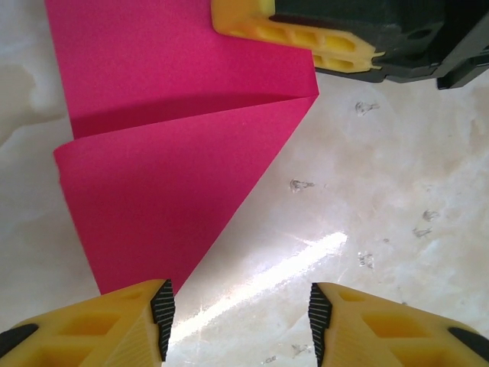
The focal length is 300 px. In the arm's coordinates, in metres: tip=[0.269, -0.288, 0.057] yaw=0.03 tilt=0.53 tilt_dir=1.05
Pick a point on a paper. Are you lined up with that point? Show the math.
Paper: at (184, 110)
Going straight down, the gripper lands at: (213, 261)
Error right in the picture ≈ -0.014 m
Error up in the picture ≈ 0.063 m
Picture right, in the arm's axes = (cos(yaw), sin(yaw)) = (cos(0.03), sin(0.03)) = (1.000, 0.030)
Picture up, in the arm's axes = (-sin(yaw), cos(yaw)) = (-0.030, 1.000)
Move = error right · picture right + error up · picture up = -0.014 · (1.000, 0.030) + 0.063 · (-0.030, 1.000) = (-0.016, 0.063) m
New position = tip + move = (0.269, -0.288) + (-0.016, 0.063) = (0.253, -0.225) m
Length of the move = √((-0.016)² + 0.063²) = 0.065 m
Lined up (within 0.02 m)? 0.065 ≥ 0.02, so no
